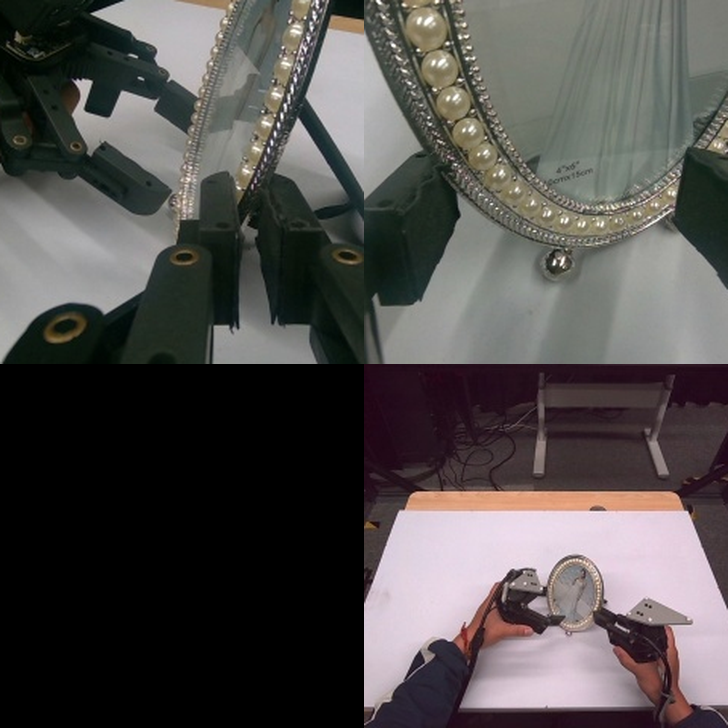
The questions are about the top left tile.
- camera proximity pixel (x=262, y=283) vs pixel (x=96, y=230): pixel (x=262, y=283)
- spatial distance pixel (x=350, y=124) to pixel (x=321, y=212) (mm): 103
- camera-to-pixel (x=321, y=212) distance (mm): 209
